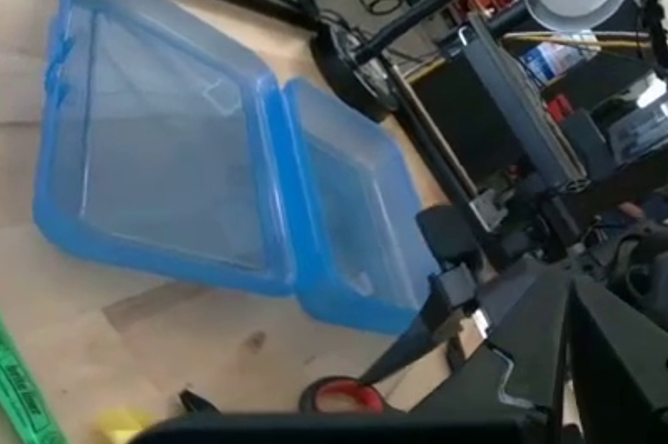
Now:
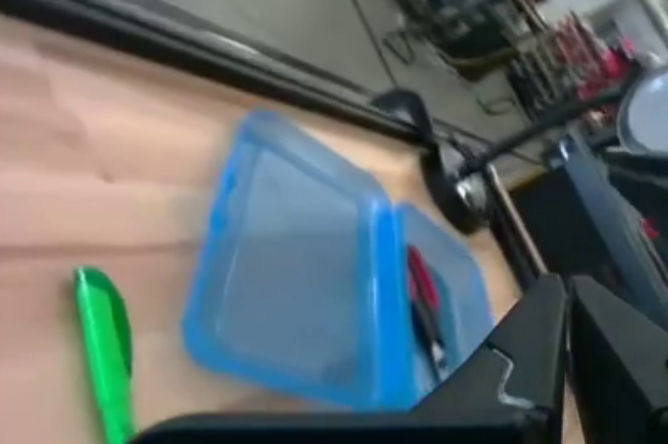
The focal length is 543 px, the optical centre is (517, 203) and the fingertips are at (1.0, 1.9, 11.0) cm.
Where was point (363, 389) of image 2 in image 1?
[276, 277]
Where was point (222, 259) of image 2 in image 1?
[73, 140]
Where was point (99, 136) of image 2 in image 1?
out of view
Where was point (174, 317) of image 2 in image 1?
[23, 204]
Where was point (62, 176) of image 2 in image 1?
out of view
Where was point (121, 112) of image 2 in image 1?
out of view
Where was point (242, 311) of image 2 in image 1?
[114, 197]
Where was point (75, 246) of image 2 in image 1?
out of view
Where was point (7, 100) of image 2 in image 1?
out of view
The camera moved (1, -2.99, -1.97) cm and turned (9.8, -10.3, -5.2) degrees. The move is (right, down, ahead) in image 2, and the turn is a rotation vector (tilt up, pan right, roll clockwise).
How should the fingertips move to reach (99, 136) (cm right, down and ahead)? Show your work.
In image 1: out of view, so can't triangulate
Depth by eye ≈ 25.2 cm
Right of the camera ≈ -19.7 cm
Down from the camera ≈ -3.2 cm
From the fingertips = (right, down, depth) - fingertips = (-19.7, -3.2, 25.2) - (1.0, 1.9, 11.0) = (-20.7, -5.1, 14.2) cm
Between the fingers? no
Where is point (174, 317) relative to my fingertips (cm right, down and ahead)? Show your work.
In image 1: (23, 204)
Lens distortion: small
Corrected for the turn = (23, 204) rotated by (-9.8, 10.3, 5.2) degrees = (173, 256)
Disparity in y = 256 - 317 = -61 px
Pixels from centre = 256 - 203 = 53 px
Depth = (focal length · move down - pixels from centre · move ahead) / disparity = (543 · (-2.99) - 53 · (-1.97)) / (-61) = (-1623.57 - (-104.41)) / (-61) = -1519.16 / (-61) = 24.9 cm
Right of the camera ≈ -15.9 cm
Down from the camera ≈ 5.3 cm
From the fingertips = (right, down, depth) - fingertips = (-15.9, 5.3, 24.9) - (1.0, 1.9, 11.0) = (-16.9, 3.4, 13.9) cm
Between the fingers? no
